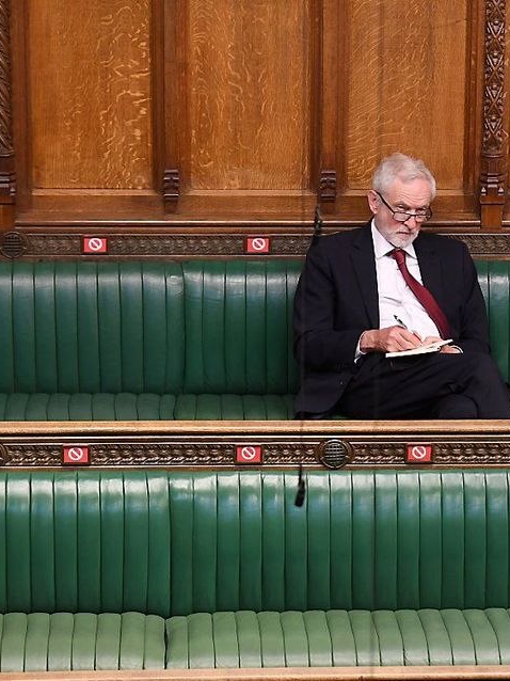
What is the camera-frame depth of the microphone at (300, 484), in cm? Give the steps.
Opposite edges: (302, 464), (297, 507)
True size across the view ≈ 12.7 cm
Size in the image = √((302 - 297)² + (507 - 464)²) = 43 px
Focal length ≈ 3330 px
Depth = focal length · true size / size in the image = 3330 · 12.7 / 43 = 983.5 cm
